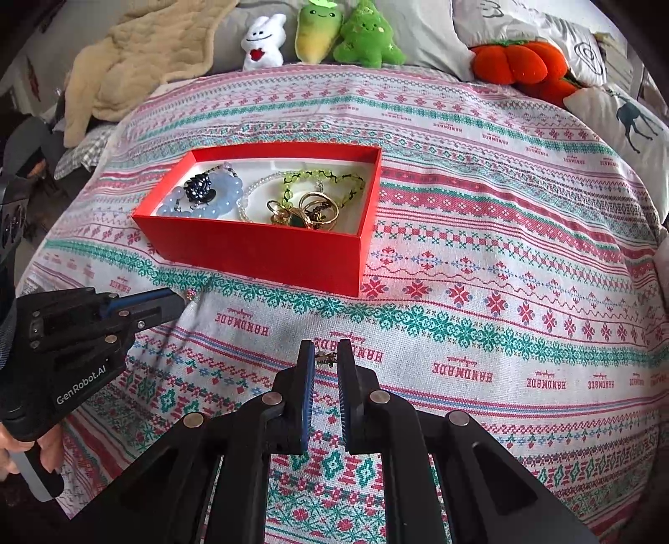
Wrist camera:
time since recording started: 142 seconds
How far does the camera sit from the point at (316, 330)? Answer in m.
approximately 0.148 m

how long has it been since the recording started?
142 seconds

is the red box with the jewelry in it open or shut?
open

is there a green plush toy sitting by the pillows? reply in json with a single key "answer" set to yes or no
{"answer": "yes"}

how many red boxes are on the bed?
there is one red box on the bed.

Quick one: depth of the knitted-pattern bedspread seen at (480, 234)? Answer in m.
approximately 0.178 m

